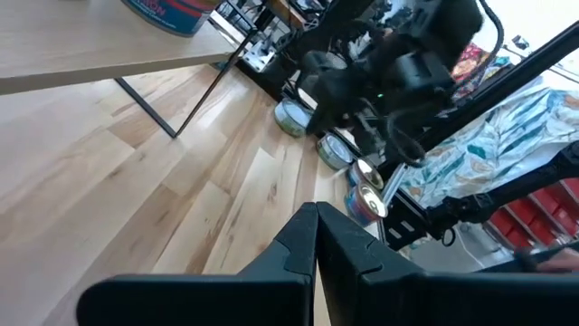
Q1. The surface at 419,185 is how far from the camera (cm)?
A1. ~306.7 centimeters

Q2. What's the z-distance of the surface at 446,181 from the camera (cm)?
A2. ~277.6 centimeters

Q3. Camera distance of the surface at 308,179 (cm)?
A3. ~55.9 centimeters

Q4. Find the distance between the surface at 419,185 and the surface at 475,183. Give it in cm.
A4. ~63.3 centimeters

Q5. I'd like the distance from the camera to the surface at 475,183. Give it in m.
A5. ~2.478 meters

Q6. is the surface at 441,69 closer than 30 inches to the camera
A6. yep

